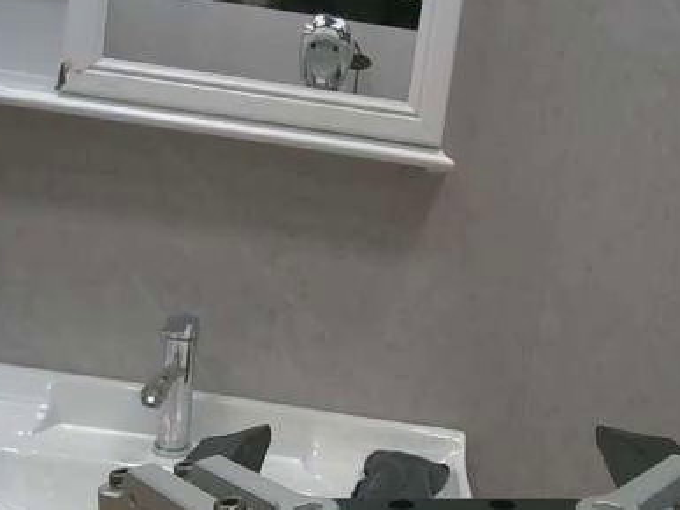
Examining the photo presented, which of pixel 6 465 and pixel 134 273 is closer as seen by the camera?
pixel 6 465

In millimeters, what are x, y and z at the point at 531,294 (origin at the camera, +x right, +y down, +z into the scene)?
(254, 52, 892)

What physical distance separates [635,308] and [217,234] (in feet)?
1.848

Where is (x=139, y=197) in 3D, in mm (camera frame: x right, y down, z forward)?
(-263, -75, 938)

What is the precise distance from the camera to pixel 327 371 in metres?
0.930

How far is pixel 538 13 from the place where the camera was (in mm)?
864

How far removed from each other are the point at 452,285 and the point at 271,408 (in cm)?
29.5

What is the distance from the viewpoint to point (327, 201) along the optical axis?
2.995ft

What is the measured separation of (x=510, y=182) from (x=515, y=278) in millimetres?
127

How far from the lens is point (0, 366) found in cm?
96.1

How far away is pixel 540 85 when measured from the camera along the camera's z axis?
87.0cm

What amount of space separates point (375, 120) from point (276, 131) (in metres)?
0.116

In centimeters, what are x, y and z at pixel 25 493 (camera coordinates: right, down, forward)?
(-36.1, 27.5, 81.2)

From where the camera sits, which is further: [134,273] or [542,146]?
[134,273]

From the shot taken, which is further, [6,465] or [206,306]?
[206,306]

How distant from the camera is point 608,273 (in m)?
0.878

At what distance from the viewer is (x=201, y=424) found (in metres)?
0.924

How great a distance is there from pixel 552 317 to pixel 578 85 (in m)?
0.303

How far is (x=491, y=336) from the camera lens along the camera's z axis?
902mm

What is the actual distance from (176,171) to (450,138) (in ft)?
1.188

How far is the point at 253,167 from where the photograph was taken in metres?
0.919
